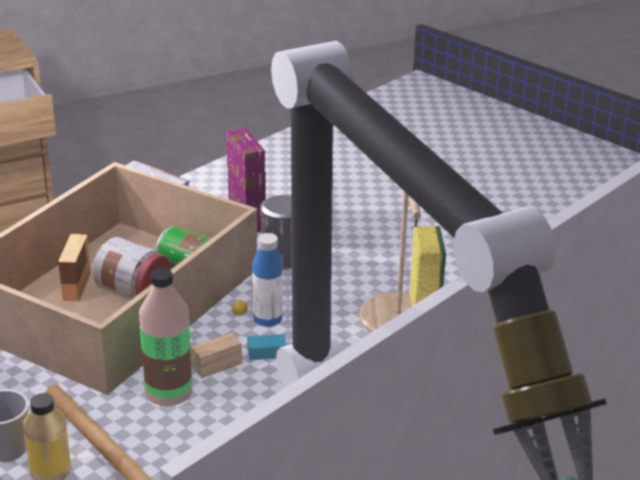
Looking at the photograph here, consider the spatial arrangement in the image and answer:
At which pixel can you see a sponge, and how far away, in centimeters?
(427, 262), 162.9 centimeters

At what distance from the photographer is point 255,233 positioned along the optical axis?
2029mm

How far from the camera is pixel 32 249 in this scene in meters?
2.00

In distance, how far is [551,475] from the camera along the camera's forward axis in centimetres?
116.3

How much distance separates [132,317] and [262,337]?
0.688ft

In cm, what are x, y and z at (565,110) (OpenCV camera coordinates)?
(51.6, -27.2, 255.1)

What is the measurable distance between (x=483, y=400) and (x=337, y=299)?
34.6cm

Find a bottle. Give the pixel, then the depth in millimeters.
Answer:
(165, 342), 1699 millimeters

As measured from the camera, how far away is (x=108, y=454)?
1.64 meters

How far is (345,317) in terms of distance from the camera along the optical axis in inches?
77.03

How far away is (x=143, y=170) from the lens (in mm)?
2206

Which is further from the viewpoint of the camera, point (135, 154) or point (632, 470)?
point (135, 154)

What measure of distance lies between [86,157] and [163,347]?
2.60m

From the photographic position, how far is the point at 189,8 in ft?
15.13

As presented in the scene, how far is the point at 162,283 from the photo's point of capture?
167.1 centimetres

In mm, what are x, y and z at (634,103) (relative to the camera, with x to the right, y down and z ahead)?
(629, -273, 2427)

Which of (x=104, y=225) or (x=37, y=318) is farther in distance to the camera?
(x=104, y=225)

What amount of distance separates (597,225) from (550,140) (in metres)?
0.71
